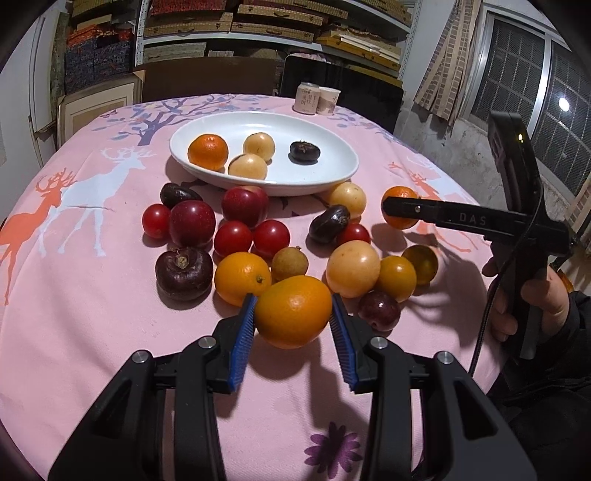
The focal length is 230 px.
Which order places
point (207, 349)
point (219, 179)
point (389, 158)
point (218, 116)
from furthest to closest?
point (389, 158), point (218, 116), point (219, 179), point (207, 349)

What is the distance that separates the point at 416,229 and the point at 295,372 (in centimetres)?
22.0

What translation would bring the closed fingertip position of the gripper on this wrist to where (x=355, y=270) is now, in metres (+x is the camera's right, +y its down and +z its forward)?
(0.042, -0.017, 0.017)

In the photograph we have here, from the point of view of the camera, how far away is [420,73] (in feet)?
3.974

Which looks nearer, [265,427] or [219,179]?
[265,427]

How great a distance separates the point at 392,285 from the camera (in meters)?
0.150

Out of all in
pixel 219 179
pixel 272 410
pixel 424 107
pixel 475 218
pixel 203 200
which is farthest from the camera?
pixel 424 107

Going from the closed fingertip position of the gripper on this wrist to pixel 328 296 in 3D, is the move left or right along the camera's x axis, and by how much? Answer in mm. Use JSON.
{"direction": "right", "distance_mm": 18}

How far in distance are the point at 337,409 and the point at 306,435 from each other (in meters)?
0.024

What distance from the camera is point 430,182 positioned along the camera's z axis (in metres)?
0.390

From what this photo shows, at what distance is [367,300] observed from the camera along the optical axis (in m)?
0.144

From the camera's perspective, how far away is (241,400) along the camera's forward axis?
98 millimetres

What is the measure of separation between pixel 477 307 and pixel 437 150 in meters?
1.637

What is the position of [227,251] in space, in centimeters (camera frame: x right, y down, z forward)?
(-4.7, 0.5, 15.9)

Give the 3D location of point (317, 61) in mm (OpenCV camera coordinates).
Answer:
(154, -1135, 1077)

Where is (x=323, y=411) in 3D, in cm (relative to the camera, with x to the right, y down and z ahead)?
(1.7, 9.2, 10.0)

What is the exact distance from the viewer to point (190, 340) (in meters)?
0.120

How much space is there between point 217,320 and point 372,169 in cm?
33.3

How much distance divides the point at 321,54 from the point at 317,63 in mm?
196

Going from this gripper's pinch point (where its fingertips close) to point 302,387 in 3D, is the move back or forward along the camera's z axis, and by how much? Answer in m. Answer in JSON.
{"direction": "back", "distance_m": 0.020}

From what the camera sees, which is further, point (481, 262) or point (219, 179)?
point (481, 262)

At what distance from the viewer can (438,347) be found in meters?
0.139

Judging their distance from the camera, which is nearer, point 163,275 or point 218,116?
point 163,275

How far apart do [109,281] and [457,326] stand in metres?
0.290

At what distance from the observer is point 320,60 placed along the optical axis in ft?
3.798

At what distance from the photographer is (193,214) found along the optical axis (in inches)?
6.05

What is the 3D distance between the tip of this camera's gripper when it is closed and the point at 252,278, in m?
0.027
